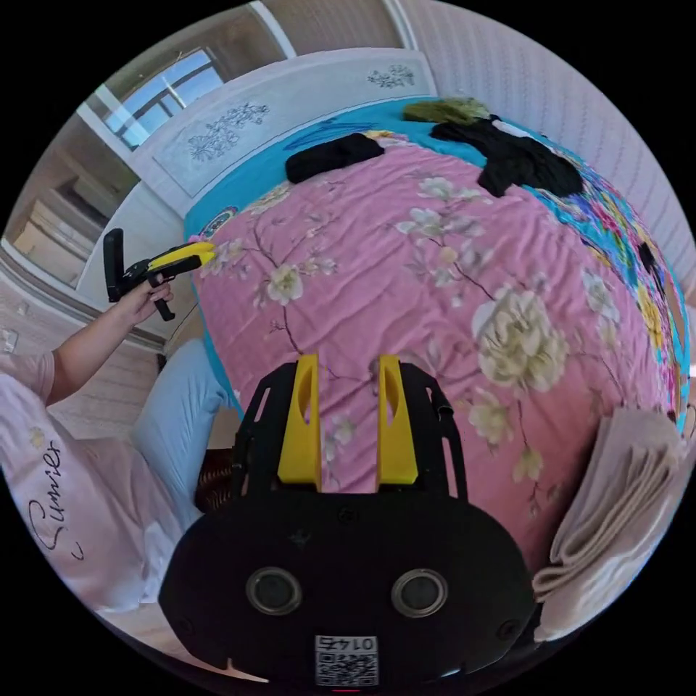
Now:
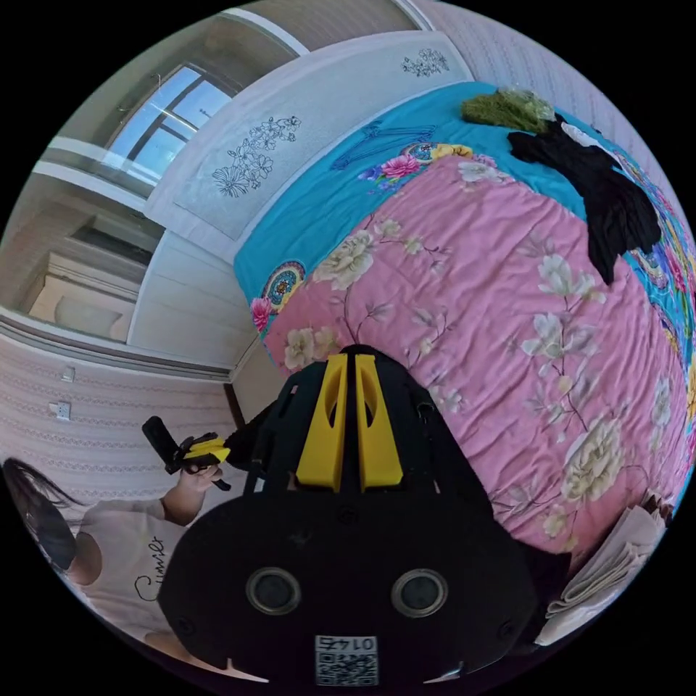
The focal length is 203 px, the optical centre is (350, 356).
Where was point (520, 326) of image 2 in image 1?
[397, 216]
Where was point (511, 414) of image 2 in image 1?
[387, 273]
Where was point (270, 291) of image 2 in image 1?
[206, 229]
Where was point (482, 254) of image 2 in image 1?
[372, 181]
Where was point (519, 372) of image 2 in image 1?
[395, 244]
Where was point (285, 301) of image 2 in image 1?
[216, 232]
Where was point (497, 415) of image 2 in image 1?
[372, 276]
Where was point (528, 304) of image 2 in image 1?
[405, 203]
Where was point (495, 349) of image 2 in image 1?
[371, 229]
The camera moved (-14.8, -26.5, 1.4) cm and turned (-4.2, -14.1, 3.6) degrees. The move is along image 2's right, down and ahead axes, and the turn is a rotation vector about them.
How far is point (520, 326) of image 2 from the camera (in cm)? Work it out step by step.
Same point in image 1: (397, 216)
Lens distortion: too large to triangulate
Depth ≈ 28.4 cm
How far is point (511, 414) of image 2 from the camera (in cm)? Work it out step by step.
Same point in image 1: (387, 273)
Lens distortion: too large to triangulate
Depth ≈ 27.7 cm
